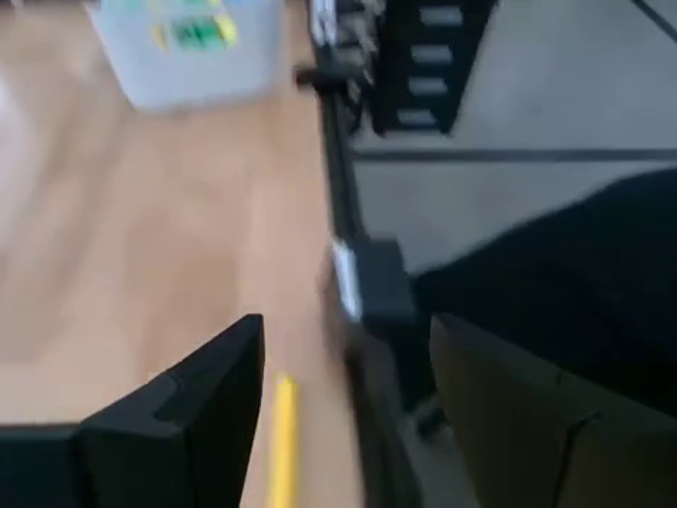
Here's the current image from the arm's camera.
What planar nudge makes the fingers point straight at the yellow marker at (282, 481)? [centimeters]
Answer: Left 2.2cm, then down 10.5cm.
Would the yellow marker at (282, 481) remain out ahead of the end effector after it moves 12cm forward? Return a boolean.
Answer: False
